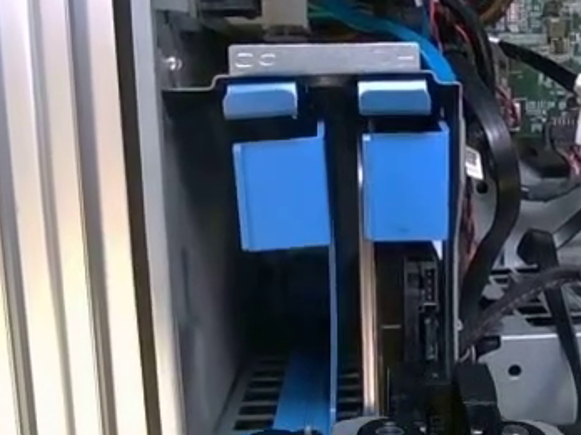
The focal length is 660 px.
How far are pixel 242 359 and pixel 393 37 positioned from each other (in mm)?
135

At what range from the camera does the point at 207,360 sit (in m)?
0.20

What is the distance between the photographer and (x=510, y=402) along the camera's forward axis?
0.22 metres

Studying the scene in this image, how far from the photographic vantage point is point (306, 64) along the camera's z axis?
0.499 feet

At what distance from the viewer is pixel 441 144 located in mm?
152

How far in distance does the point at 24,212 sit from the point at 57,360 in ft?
0.24

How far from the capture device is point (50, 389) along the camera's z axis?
0.34 metres

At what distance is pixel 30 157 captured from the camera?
32.0 cm

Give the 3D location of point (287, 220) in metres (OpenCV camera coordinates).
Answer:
(0.000, 0.001, 0.158)

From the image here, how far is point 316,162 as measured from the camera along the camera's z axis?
0.509 feet

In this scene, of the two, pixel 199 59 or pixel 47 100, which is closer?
pixel 199 59

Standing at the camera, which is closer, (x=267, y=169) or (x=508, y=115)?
(x=267, y=169)

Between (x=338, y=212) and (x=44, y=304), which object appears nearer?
(x=338, y=212)

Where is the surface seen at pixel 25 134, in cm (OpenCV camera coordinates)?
(-11.9, -3.9, 31.8)

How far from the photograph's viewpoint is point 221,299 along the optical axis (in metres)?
0.22

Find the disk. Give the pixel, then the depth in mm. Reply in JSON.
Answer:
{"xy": [404, 217], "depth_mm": 156}

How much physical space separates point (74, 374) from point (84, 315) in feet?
0.10

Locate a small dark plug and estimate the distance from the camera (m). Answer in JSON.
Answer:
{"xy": [418, 310], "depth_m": 0.165}
